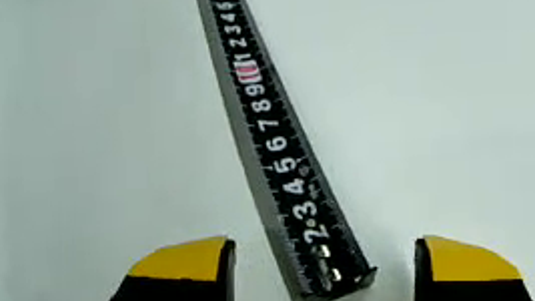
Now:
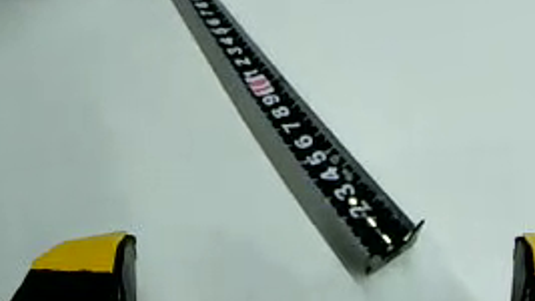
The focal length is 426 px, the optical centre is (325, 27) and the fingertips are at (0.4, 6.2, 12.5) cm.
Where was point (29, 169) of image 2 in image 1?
[18, 124]
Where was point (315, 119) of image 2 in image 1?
[295, 120]
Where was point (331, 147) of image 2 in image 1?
[304, 156]
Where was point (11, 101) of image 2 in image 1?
[16, 53]
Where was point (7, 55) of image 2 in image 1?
[27, 7]
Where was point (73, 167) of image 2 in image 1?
[58, 129]
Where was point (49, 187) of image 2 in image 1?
[33, 146]
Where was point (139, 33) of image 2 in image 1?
out of view
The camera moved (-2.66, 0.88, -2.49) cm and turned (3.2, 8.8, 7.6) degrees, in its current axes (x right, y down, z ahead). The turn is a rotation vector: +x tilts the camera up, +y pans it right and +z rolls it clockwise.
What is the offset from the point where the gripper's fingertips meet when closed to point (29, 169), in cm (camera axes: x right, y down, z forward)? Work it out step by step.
In image 1: (18, 124)
Lens distortion: too large to triangulate
Estimated depth ~ 16.9 cm
Right of the camera ~ -15.1 cm
Down from the camera ~ 7.2 cm
Offset = (right, down, depth) - fingertips = (-15.1, 7.2, 16.9) - (0.4, 6.2, 12.5) = (-15.5, 1.0, 4.4) cm
Between the fingers? no
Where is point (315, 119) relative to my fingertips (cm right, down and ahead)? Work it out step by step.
In image 1: (295, 120)
Lens distortion: small
Corrected for the turn = (295, 120) rotated by (-3.2, -8.8, -7.6) degrees = (242, 155)
Shift in x = 242 - 315 = -73 px
Pixels from centre = 242 - 325 = -83 px
Depth = (focal length * move right - pixels from centre * move ahead) / shift = (426 * (-2.66) - (-83) * (-2.49)) / (-73) = (-1133.16 - 206.67) / (-73) = -1339.83 / (-73) = 18.4 cm
Right of the camera = (x - centre x) * depth / focal length = (315 - 325) * 18.4 / 426 = -0.4 cm
Down from the camera = (y - centre y) * depth / focal length = (119 - 27) * 18.4 / 426 = 4.0 cm
Offset = (right, down, depth) - fingertips = (-0.4, 4.0, 18.4) - (0.4, 6.2, 12.5) = (-0.8, -2.2, 5.9) cm
Between the fingers? no
